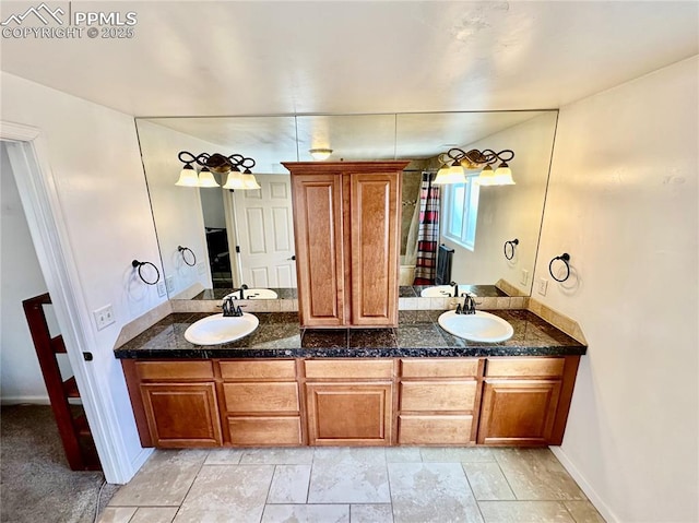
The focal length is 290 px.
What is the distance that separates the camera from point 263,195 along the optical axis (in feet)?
7.39

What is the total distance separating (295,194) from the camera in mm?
1783

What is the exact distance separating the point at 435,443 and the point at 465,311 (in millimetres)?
934

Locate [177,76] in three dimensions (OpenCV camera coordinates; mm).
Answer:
(-778, -835, 1294)

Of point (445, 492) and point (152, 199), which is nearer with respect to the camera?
point (445, 492)

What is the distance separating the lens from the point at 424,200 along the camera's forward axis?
2207 mm

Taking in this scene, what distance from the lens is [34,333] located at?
1.63m

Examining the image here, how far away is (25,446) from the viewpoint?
207 centimetres

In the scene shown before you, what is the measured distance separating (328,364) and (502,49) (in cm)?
179

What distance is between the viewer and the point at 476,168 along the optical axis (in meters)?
2.14

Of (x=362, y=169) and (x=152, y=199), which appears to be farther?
(x=152, y=199)

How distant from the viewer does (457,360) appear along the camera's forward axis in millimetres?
1806

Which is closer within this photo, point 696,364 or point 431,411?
point 696,364

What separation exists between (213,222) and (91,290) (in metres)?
0.93

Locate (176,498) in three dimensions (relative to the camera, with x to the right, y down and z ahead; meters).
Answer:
(-1.03, 1.41, 1.70)

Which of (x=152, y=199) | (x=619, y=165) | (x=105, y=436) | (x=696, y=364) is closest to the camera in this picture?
(x=696, y=364)

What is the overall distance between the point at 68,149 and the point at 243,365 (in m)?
1.50

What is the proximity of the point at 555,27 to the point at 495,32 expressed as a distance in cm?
19

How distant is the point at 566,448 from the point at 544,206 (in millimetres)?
1618

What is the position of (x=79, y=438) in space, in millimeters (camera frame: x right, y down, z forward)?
(-1736, 1136, 1838)

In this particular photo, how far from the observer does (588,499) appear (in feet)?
5.44

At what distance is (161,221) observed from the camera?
216 cm

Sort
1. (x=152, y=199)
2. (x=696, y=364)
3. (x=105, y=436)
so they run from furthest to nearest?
(x=152, y=199)
(x=105, y=436)
(x=696, y=364)
